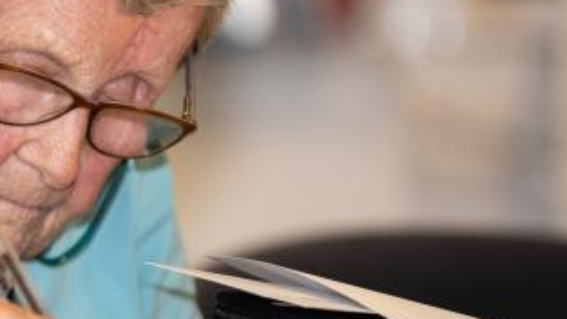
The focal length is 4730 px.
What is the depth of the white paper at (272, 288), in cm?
210.7
